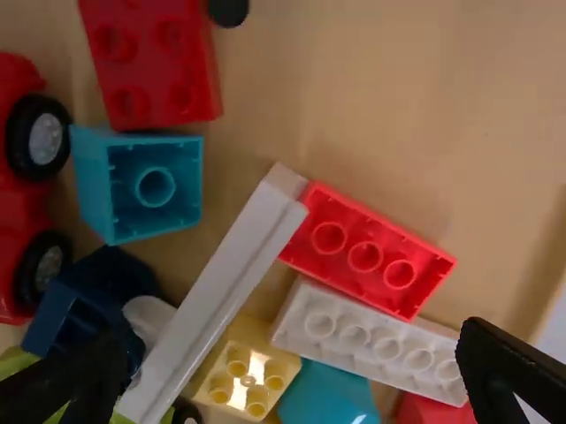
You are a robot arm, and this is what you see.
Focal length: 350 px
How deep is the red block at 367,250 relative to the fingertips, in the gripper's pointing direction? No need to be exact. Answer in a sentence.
Looking down the gripper's axis, the fingertips are behind the red block at 367,250 by 4 cm.
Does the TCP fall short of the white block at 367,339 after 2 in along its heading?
no
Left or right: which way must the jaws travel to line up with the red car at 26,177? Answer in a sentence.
Relative to the gripper, the red car at 26,177 is on the left.
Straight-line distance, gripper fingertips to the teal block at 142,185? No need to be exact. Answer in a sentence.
Measured from the fingertips, the teal block at 142,185 is 7 cm away.
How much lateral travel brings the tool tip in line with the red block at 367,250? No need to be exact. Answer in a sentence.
The horizontal offset in the image from the tool tip to the red block at 367,250 is 3 cm to the right.
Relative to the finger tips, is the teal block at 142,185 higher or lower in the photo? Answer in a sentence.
In the photo, the teal block at 142,185 appears higher than the finger tips.
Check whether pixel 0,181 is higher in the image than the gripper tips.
Yes.
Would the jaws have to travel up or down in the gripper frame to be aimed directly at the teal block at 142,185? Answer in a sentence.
In the end effector's frame, pointing straight at the teal block at 142,185 requires the gripper to move up.
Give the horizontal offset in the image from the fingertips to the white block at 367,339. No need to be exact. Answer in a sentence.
Measured left/right from the fingertips, the white block at 367,339 sits 3 cm to the right.
